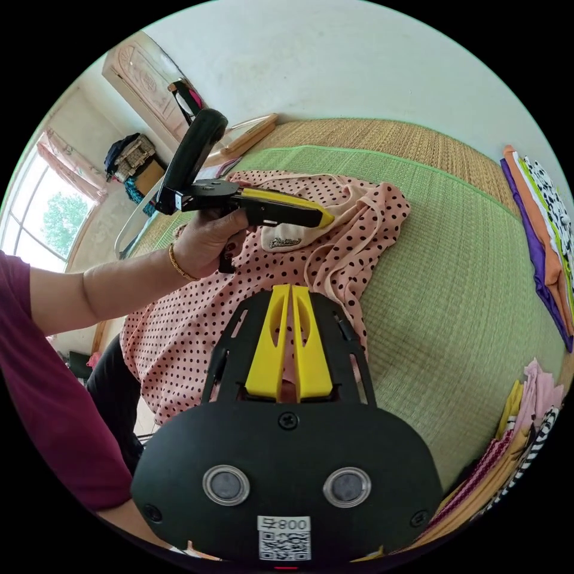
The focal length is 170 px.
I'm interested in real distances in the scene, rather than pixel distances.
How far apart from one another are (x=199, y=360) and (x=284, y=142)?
65.0 cm

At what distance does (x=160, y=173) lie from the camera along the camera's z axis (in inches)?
55.89

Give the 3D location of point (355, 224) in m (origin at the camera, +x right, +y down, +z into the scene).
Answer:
(0.090, -0.091, 0.207)

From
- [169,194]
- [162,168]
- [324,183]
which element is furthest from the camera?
[162,168]

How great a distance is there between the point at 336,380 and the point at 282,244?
22.6 cm

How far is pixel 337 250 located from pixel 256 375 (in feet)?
0.612

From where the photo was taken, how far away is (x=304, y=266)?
219mm

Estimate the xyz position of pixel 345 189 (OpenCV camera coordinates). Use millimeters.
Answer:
(96, -172, 244)

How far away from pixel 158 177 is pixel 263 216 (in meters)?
2.473

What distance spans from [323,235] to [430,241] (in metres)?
0.163

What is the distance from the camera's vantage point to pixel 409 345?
0.158 m

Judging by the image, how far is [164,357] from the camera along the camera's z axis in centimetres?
25.9

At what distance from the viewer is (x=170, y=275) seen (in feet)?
0.656

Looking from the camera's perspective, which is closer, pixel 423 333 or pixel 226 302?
pixel 423 333

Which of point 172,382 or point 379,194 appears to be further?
point 172,382

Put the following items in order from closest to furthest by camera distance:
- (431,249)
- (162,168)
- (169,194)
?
1. (169,194)
2. (431,249)
3. (162,168)

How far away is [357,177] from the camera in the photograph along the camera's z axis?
0.267 metres

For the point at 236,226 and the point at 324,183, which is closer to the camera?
the point at 236,226

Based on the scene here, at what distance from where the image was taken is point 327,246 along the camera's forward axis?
0.695 ft

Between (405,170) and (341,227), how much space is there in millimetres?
222

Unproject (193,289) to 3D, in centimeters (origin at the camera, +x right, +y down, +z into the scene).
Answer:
(-19.1, -0.4, 30.2)

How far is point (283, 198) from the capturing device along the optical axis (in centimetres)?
17.1

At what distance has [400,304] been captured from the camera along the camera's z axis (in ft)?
0.583
